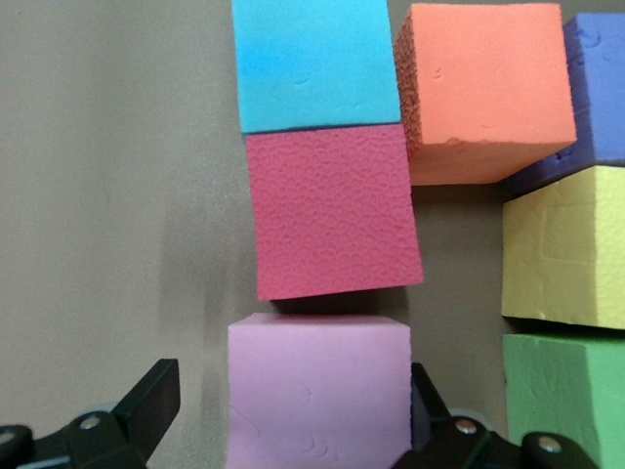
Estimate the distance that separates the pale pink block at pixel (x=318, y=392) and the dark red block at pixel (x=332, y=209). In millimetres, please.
~63 mm
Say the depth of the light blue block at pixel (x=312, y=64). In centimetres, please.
~14 cm
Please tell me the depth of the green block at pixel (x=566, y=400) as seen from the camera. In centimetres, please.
~15 cm
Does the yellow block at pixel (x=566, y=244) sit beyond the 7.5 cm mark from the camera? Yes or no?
yes
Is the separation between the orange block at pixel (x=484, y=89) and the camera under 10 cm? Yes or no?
no
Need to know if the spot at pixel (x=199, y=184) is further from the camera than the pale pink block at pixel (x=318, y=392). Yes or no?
yes
